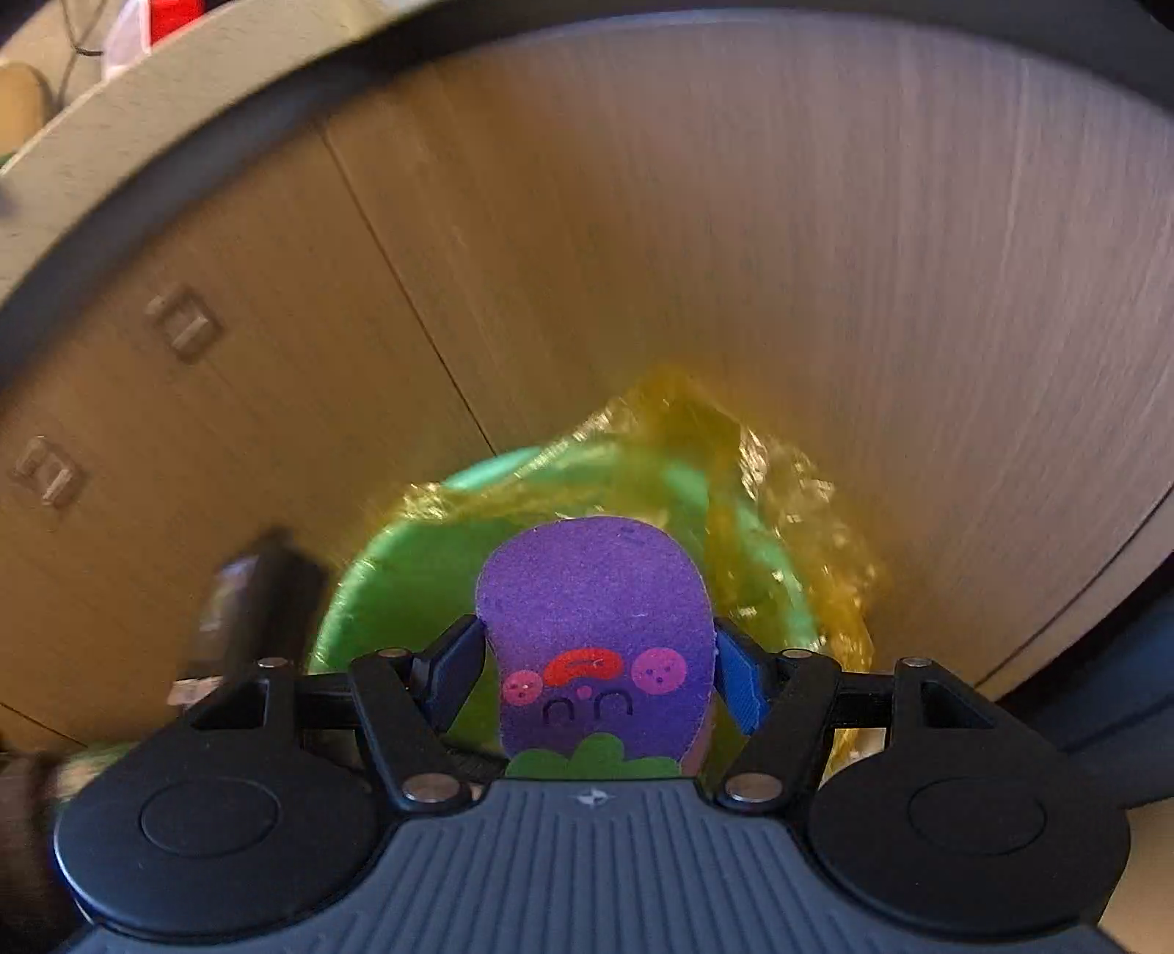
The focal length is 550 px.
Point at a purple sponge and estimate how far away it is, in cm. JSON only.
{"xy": [596, 614], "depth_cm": 13.6}
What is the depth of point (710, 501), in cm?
25.4
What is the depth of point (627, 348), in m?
0.302
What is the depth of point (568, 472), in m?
0.345
